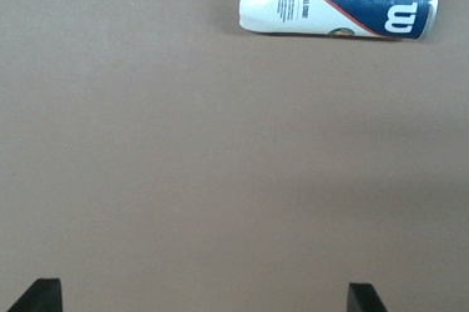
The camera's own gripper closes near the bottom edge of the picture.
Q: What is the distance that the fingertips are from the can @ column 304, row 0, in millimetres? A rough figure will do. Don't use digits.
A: four hundred twenty millimetres
